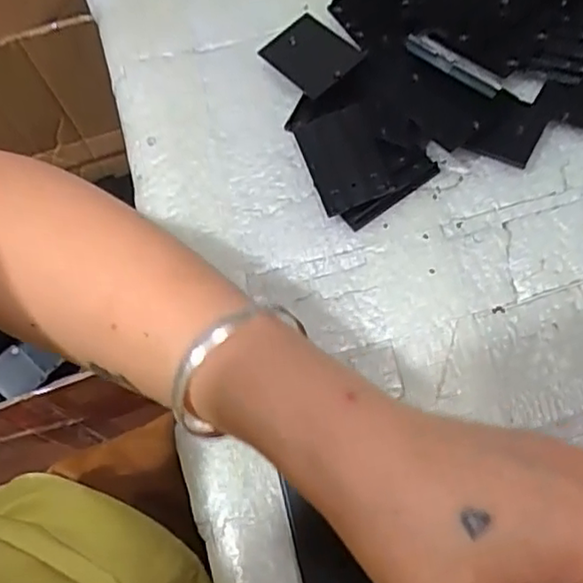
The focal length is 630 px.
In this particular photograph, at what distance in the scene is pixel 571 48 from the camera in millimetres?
342

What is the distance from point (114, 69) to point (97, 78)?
1.992 ft

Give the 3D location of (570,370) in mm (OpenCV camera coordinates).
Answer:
(128, 37, 281)

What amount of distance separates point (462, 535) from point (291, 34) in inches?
11.56

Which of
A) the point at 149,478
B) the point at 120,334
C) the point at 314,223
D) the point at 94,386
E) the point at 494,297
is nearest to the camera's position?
the point at 120,334

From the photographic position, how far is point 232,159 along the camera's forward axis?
35.7 cm

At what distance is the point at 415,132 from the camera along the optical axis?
0.338m

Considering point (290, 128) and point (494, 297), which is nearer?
point (494, 297)

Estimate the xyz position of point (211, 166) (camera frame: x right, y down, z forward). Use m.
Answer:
(-0.041, -0.063, 0.357)

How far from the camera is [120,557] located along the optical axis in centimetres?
36.2

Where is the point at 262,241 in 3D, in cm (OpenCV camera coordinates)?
(-1.4, -2.3, 33.3)

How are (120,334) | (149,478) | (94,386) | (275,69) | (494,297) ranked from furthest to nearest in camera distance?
(94,386)
(149,478)
(275,69)
(494,297)
(120,334)

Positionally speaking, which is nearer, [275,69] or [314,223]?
[314,223]

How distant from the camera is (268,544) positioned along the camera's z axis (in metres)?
0.267

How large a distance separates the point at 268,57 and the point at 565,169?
17.0 centimetres

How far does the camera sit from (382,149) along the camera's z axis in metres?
0.337

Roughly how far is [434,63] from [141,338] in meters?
0.208

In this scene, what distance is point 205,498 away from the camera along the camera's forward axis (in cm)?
28.0

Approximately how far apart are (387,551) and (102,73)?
890 mm

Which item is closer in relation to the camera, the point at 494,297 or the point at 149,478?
the point at 494,297

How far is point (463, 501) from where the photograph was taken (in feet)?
0.554

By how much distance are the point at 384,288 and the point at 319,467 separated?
14.5 centimetres

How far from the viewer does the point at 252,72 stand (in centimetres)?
37.8
